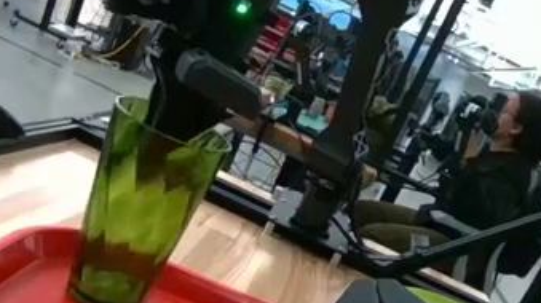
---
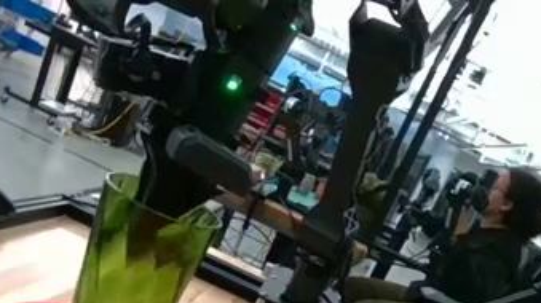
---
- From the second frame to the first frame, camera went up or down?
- Down.
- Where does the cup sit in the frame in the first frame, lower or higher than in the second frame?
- Higher.
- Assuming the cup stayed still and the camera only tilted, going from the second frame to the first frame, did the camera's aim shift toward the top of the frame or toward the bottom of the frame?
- Toward the bottom of the frame.
